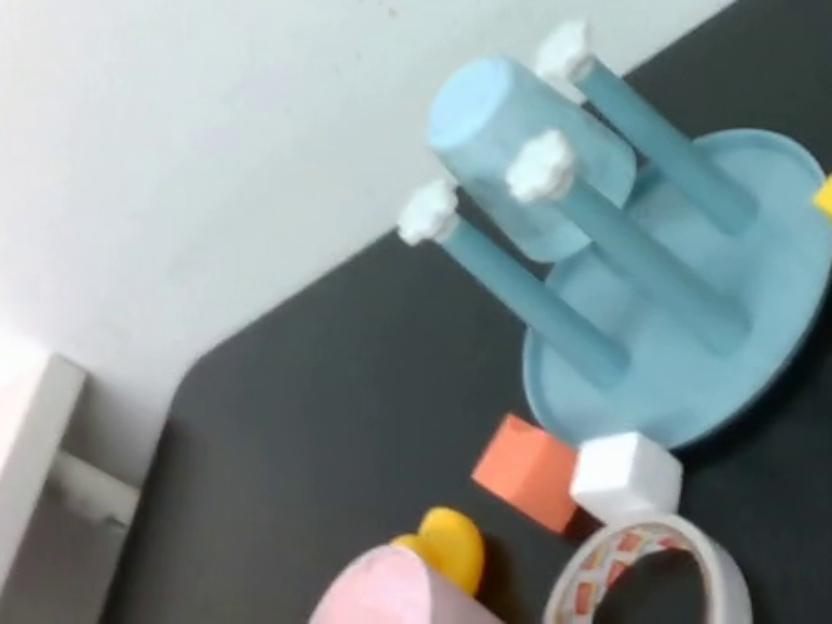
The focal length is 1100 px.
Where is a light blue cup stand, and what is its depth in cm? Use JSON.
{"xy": [692, 294], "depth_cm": 41.2}
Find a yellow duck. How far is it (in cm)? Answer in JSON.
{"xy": [449, 542], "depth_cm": 45.6}
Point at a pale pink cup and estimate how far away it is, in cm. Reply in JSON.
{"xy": [387, 586], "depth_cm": 38.4}
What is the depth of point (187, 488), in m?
0.691
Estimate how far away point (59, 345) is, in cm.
83.2
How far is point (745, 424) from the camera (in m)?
0.404
